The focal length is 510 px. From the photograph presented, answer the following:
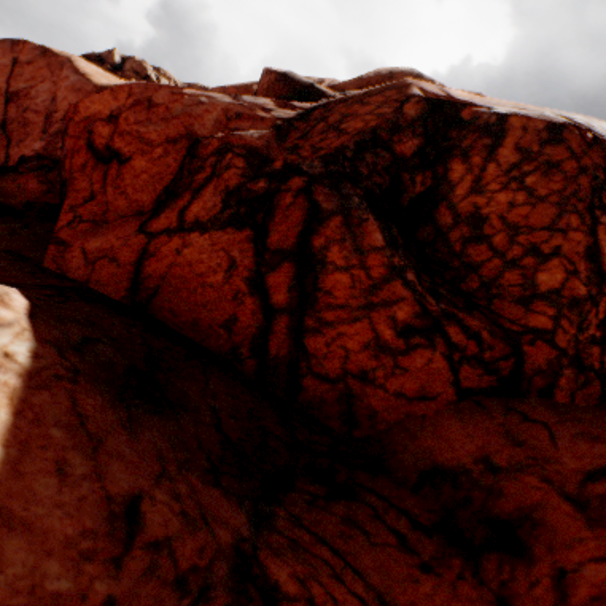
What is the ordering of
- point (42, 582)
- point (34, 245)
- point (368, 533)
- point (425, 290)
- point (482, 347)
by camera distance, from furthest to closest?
point (34, 245), point (425, 290), point (482, 347), point (368, 533), point (42, 582)

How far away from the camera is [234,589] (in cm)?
575

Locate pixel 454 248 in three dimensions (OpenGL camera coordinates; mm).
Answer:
(3148, 1163, -10927)

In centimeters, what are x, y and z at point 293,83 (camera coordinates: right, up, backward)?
(-50, 1021, -2327)

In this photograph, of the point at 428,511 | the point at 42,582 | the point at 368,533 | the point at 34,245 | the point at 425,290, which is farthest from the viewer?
the point at 34,245

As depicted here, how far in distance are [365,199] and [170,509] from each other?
697 centimetres

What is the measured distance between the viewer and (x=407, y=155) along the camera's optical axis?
37.1 feet

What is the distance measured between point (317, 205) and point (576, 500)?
6.44 m

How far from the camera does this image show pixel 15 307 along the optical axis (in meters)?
6.30

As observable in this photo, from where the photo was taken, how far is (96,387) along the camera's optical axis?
252 inches

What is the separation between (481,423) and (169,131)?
33.0 feet

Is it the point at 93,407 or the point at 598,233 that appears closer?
the point at 93,407

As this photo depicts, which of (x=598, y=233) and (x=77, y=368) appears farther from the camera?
(x=598, y=233)

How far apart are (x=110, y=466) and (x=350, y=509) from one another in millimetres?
3689

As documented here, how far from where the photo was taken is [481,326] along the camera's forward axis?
9770 mm

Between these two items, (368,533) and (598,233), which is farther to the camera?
(598,233)

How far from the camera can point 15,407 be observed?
17.9 feet

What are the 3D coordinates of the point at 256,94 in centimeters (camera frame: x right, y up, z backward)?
(-234, 1036, -2477)

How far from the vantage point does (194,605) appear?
5.52 meters

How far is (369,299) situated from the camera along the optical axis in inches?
388

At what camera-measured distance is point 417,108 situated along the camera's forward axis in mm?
11519

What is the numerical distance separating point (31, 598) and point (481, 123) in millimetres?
11246

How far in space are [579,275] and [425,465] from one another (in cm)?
468
